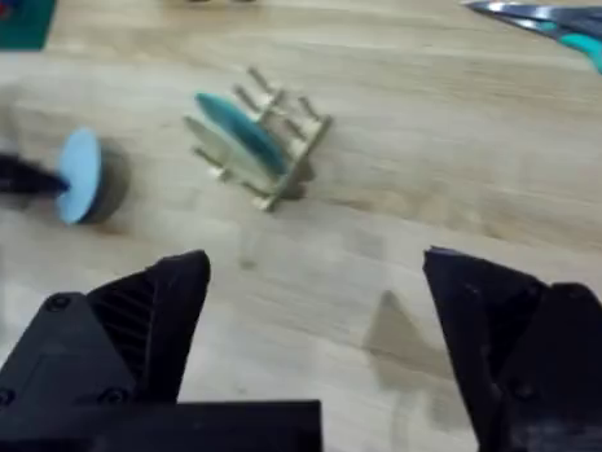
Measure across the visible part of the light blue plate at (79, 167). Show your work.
True span ≈ 11.3 cm
Opposite edges: (78, 222), (82, 129)
Apparent span = √((82 − 78)² + (222 − 129)²) = 93 px
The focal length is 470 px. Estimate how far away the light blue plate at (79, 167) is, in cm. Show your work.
Depth = focal length × true span ÷ apparent span = 470 × 11.3 ÷ 93 = 57.1 cm
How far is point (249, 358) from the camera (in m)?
0.488
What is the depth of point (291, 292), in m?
0.491
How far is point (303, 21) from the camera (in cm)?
55.9
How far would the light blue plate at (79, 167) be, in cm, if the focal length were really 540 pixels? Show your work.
Depth = focal length × true span ÷ apparent span = 540 × 11.3 ÷ 93 = 65.6 cm
